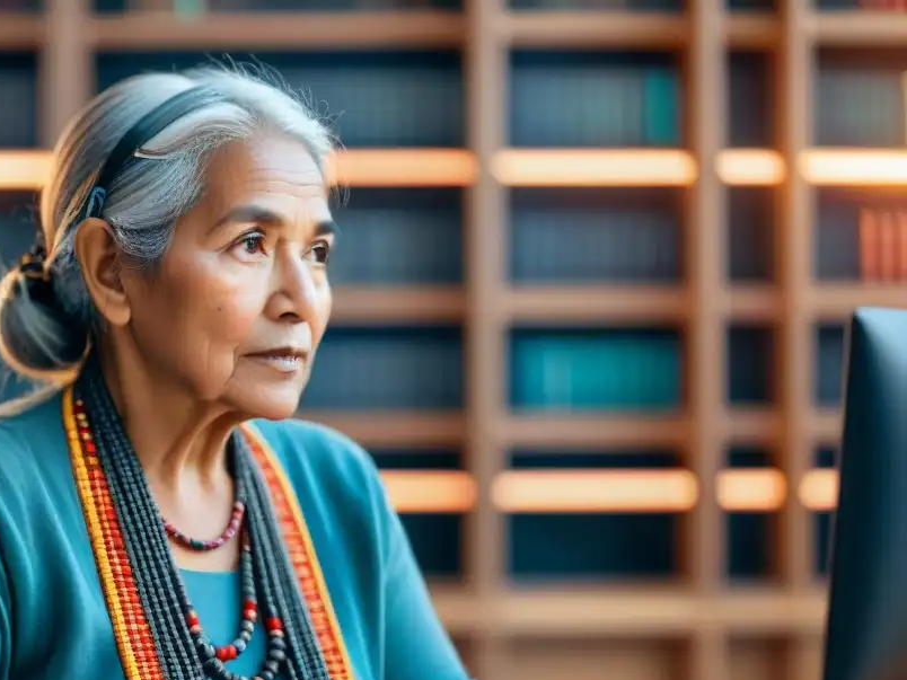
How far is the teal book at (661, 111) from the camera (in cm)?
388.2
